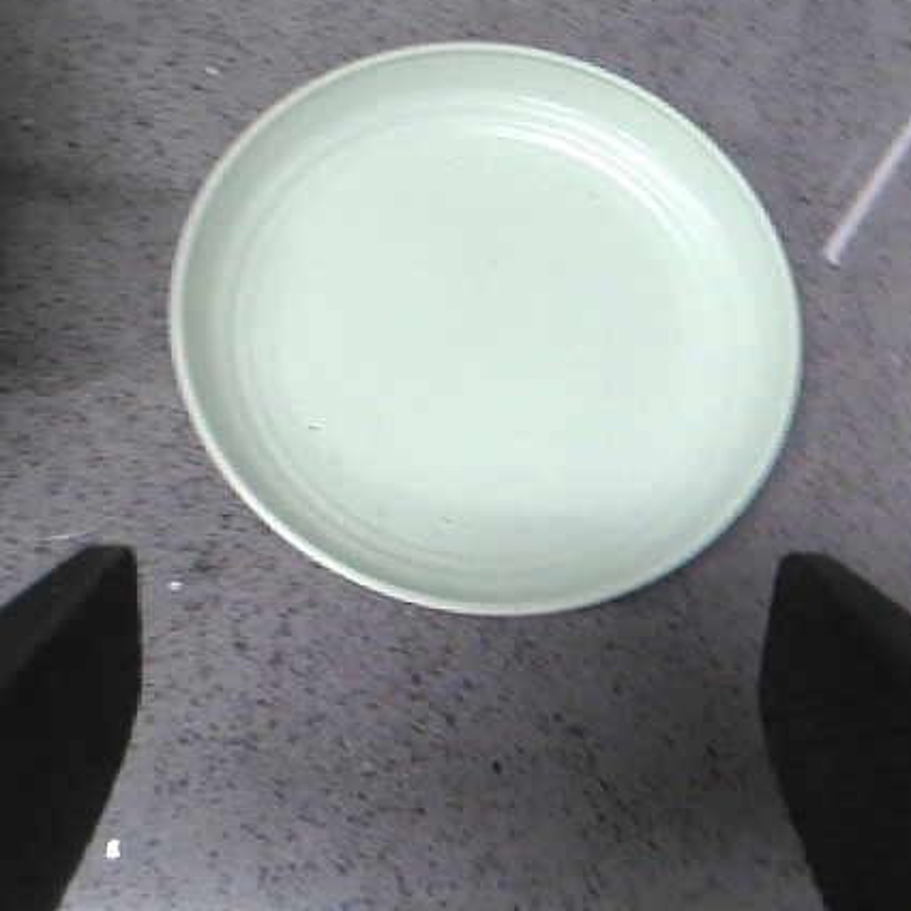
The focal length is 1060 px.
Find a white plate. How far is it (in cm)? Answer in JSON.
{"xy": [489, 333], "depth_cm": 35.3}
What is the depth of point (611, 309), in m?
0.36
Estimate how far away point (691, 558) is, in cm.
33.7
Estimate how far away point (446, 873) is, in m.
0.30
